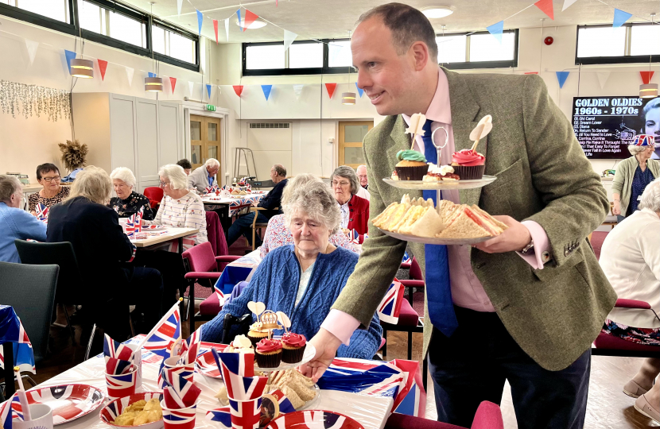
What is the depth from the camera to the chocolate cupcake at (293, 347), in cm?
130.7
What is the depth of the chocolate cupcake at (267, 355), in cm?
131.0
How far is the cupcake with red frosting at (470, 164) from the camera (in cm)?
98.1
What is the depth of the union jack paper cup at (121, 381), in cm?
118.8
